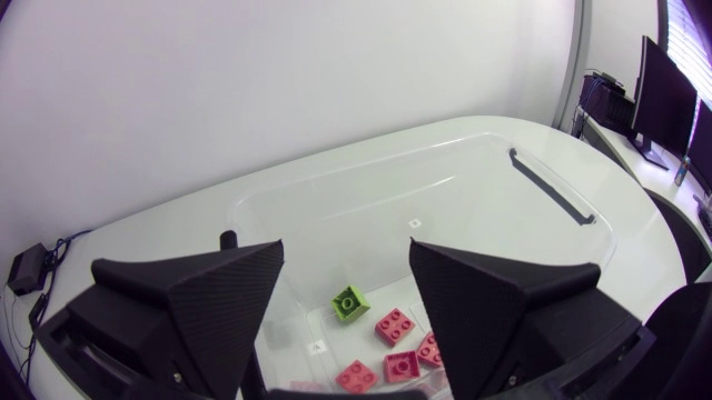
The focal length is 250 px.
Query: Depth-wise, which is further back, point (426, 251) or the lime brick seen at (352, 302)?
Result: The lime brick seen at (352, 302).
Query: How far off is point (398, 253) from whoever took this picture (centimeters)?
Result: 27.2 cm.
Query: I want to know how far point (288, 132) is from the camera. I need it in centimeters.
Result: 50.9 cm.
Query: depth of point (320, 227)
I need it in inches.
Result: 8.4 in.
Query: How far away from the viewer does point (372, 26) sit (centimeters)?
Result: 44.6 cm.
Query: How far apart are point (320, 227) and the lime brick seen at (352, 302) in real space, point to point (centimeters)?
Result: 11.1 cm.
